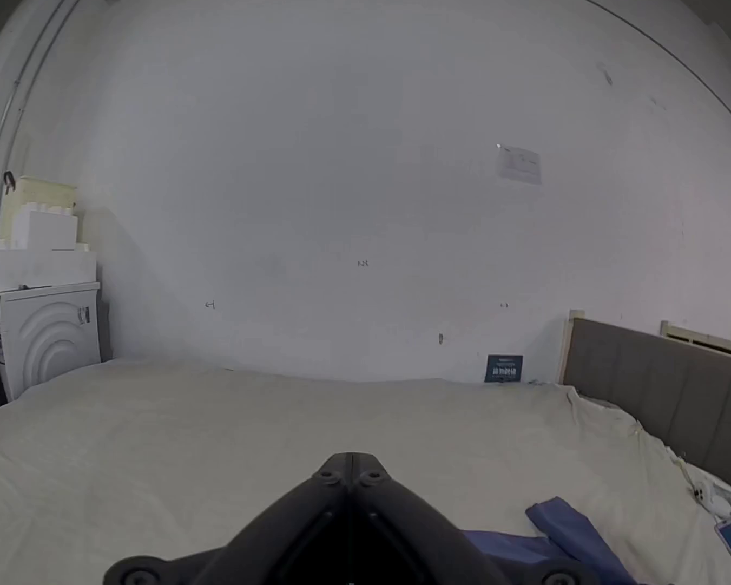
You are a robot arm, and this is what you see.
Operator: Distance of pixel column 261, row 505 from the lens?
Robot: 0.416 metres from the camera.
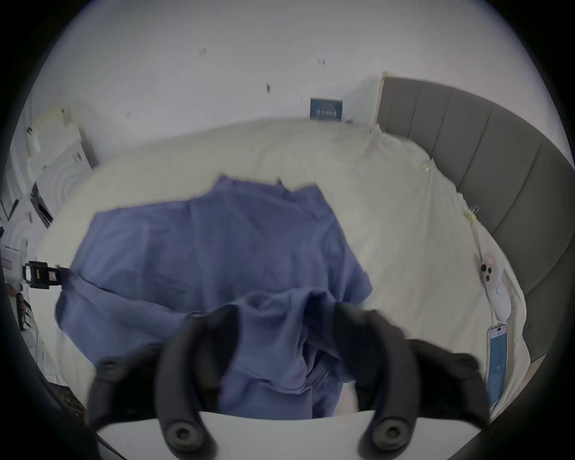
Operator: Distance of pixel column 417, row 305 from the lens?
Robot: 0.159 metres from the camera.
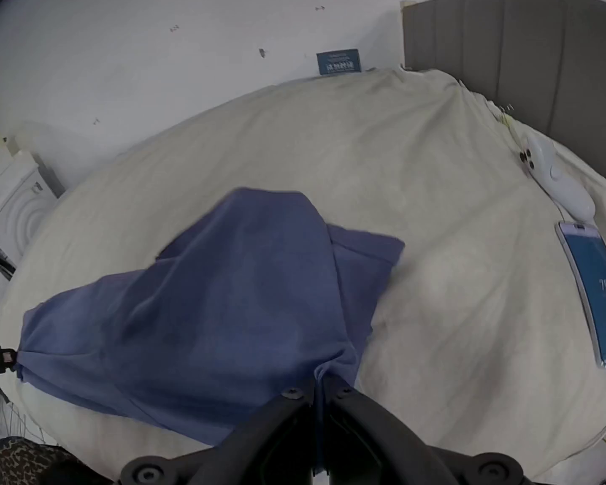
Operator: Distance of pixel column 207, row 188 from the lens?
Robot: 0.336 metres from the camera.
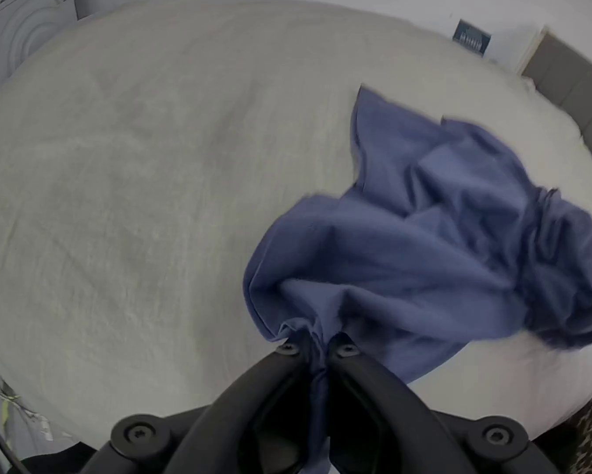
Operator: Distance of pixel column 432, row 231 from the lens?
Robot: 0.168 metres from the camera.
